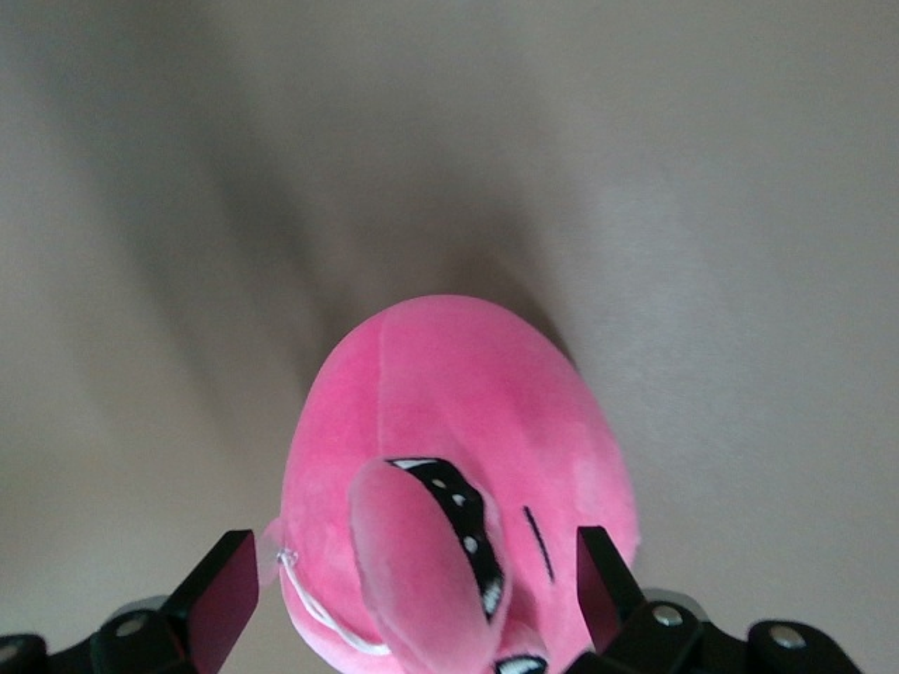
The distance from the gripper fingertips to the toy is what (cm)? Don't use digits.

three centimetres

